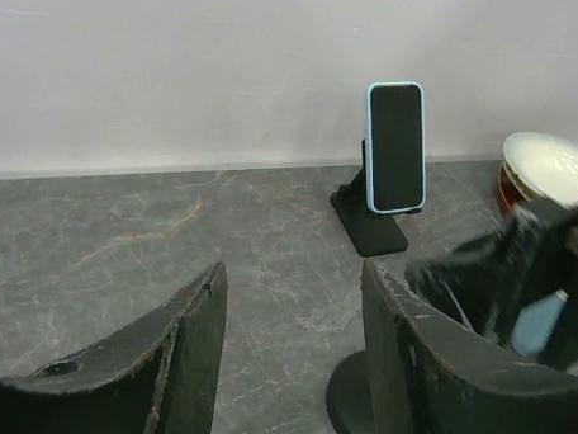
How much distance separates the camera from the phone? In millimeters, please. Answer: 576
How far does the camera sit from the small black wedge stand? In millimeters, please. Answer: 642
